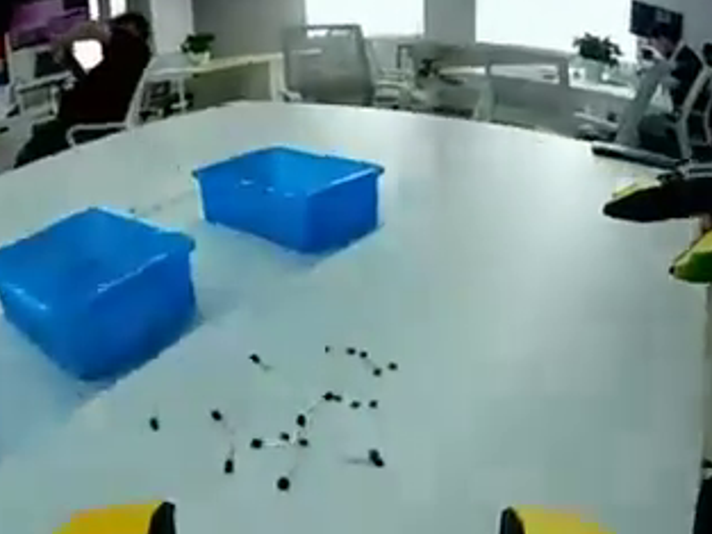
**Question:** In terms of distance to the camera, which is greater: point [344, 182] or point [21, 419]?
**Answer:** point [344, 182]

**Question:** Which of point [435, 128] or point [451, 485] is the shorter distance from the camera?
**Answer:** point [451, 485]

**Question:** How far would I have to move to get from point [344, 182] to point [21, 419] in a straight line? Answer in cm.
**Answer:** 31.8 cm

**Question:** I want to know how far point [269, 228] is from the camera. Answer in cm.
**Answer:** 43.6 cm

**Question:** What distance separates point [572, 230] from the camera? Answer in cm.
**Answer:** 46.4 cm

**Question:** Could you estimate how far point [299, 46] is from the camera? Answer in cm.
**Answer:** 218.3 cm

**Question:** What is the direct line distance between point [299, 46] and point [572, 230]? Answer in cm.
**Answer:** 207.5 cm

